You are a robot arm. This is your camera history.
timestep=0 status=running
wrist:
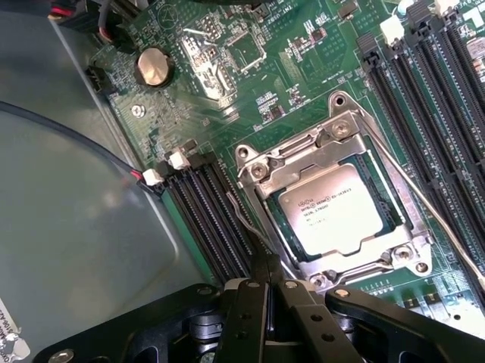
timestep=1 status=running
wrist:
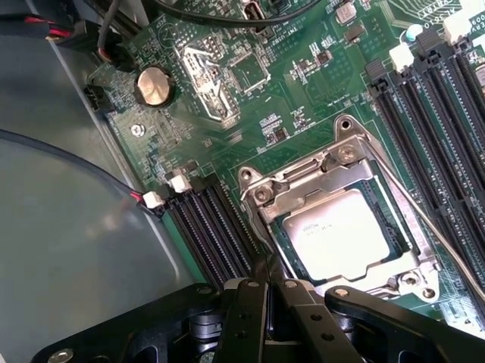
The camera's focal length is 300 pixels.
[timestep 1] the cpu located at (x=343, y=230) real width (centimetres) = 4.3
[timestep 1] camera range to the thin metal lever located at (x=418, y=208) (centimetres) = 13.9
